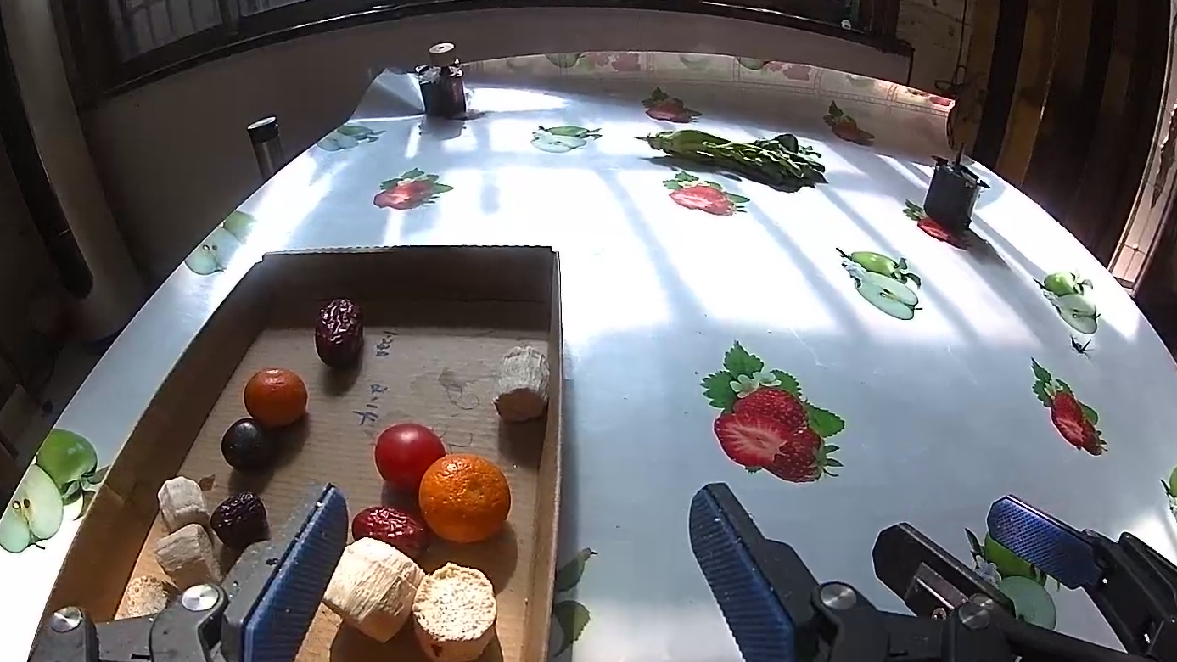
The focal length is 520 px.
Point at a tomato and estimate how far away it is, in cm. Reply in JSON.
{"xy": [409, 454], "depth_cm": 20.9}
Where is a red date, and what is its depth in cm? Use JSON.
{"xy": [390, 530], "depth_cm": 18.7}
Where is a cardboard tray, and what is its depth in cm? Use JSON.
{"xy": [553, 369], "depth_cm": 23.9}
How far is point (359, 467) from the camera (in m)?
0.234
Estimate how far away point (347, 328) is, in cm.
27.7
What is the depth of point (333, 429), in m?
0.251
